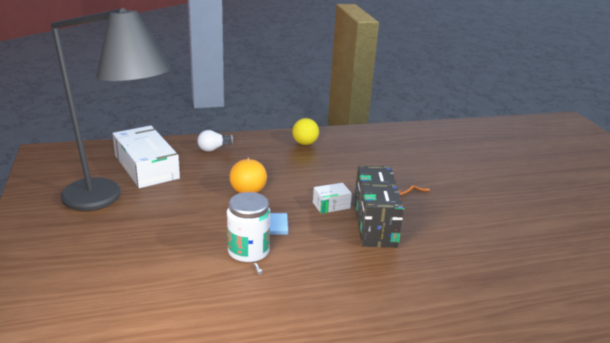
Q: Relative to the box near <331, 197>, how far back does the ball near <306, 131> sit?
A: The additional distance from the camera to the ball near <306, 131>, beyond the box near <331, 197>, is 24 centimetres.
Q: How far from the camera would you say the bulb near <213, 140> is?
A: The bulb near <213, 140> sits 141 centimetres from the camera.
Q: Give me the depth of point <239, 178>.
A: Point <239, 178> lies at roughly 123 centimetres from the camera.
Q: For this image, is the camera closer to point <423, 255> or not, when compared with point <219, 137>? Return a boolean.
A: true
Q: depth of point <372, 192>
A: In camera coordinates, point <372, 192> has a depth of 113 centimetres.
